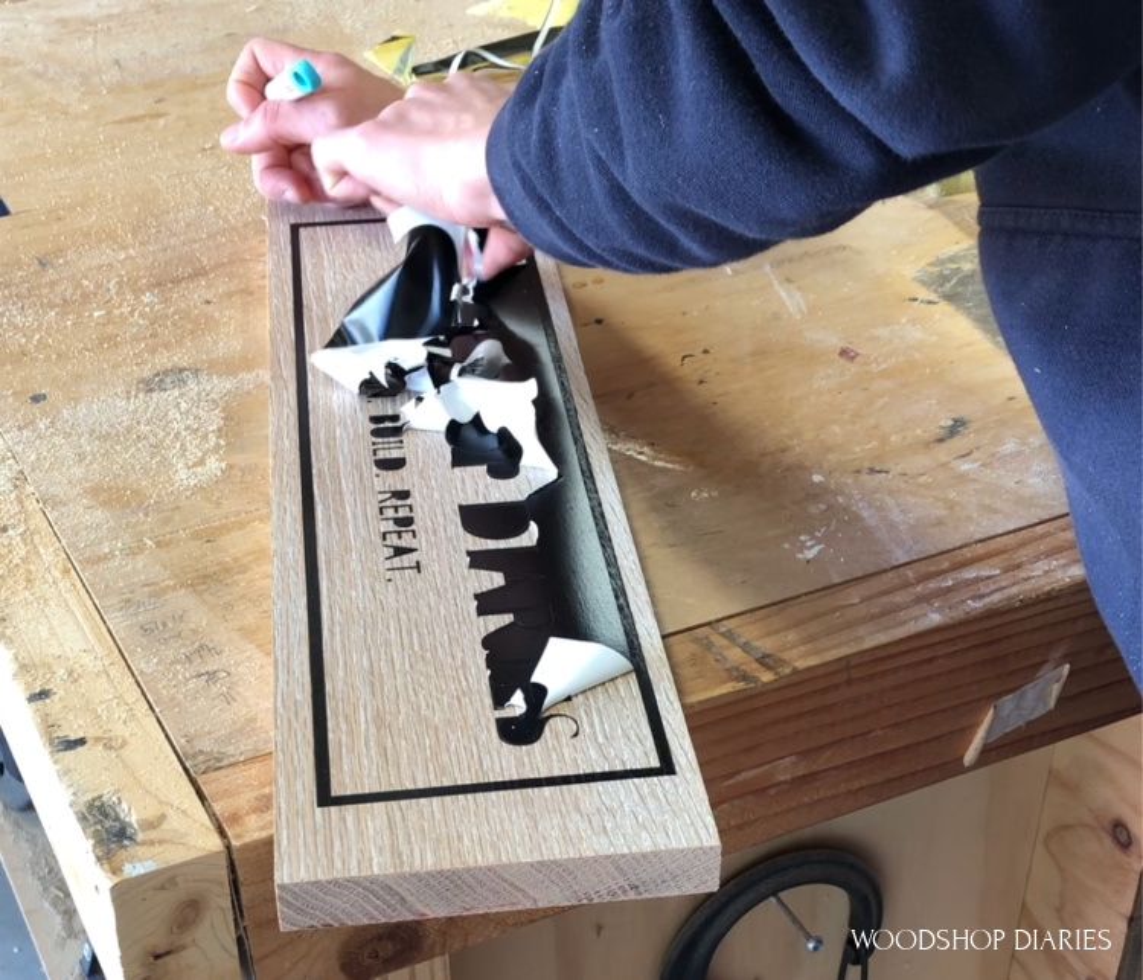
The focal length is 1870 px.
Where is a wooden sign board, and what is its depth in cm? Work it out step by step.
Location: (422, 631)
Edges: (337, 217), (526, 906)
Span in pixels = sqrt((526 - 337)**2 + (906 - 217)**2) = 714 px
Real span ~ 28.0 cm
Distance from the camera = focal length * real span / span in pixels = 1870 * 28.0 / 714 = 73.3 cm
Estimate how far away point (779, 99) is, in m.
0.668
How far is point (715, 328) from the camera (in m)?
0.931
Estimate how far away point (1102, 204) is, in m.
0.717
